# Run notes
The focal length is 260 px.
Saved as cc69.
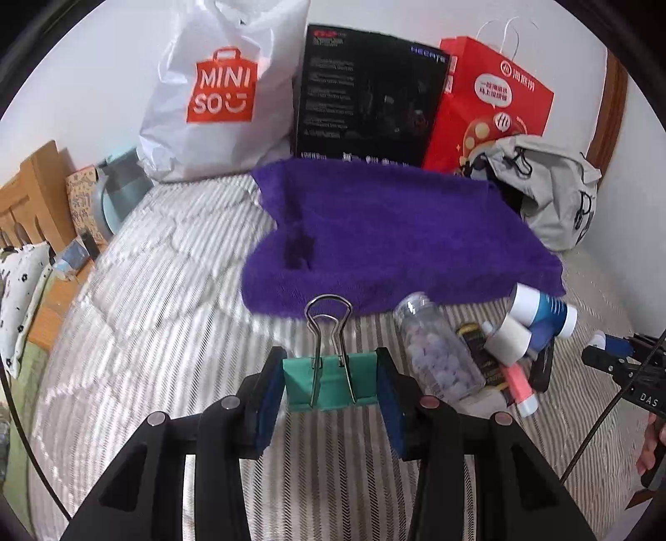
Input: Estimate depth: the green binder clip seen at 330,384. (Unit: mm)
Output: 106 millimetres
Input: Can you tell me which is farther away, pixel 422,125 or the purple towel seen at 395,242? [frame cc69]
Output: pixel 422,125
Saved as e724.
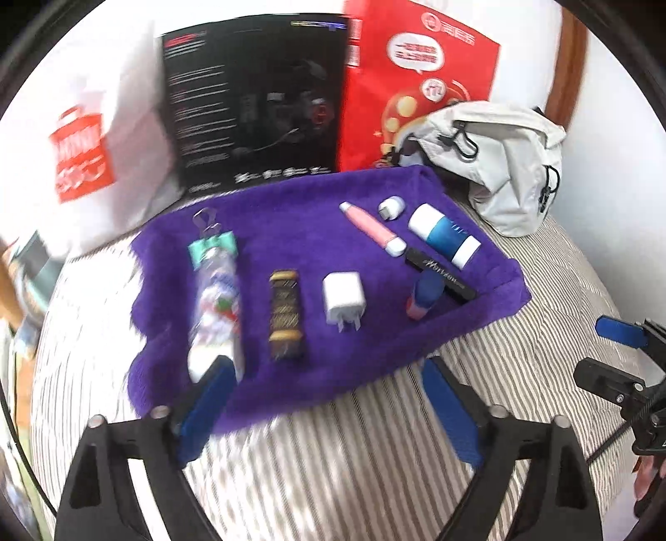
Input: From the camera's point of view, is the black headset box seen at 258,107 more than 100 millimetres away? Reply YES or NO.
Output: YES
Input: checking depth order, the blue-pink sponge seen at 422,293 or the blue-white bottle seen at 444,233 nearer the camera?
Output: the blue-pink sponge
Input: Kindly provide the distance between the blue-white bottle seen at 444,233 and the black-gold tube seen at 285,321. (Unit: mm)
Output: 168 millimetres
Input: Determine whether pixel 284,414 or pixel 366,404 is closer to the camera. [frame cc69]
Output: pixel 366,404
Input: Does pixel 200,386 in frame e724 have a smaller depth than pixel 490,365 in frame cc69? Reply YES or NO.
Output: YES
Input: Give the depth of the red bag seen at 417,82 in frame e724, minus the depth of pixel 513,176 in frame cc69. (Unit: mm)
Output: -72 millimetres
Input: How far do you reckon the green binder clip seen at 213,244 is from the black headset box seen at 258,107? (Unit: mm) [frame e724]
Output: 166 millimetres
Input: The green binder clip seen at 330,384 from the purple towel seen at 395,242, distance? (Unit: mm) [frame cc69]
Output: 173 millimetres
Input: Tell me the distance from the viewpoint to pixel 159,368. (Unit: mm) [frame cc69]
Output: 135 millimetres
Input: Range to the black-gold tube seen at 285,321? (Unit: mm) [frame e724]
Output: 184 millimetres
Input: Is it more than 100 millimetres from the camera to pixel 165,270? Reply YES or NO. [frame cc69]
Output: YES
